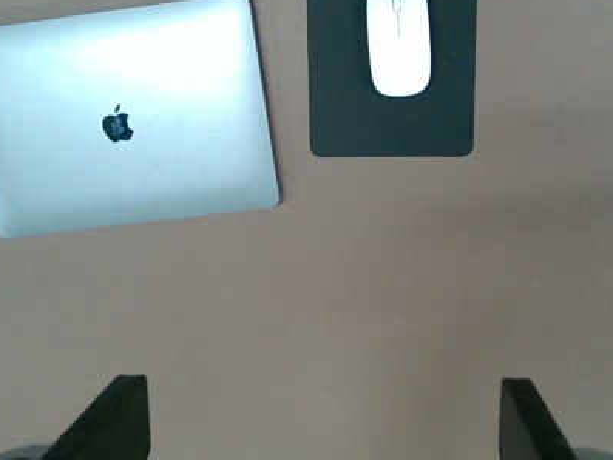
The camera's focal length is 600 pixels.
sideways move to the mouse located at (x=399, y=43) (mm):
right 45
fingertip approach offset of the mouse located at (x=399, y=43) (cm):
41.7
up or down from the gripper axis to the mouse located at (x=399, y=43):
up
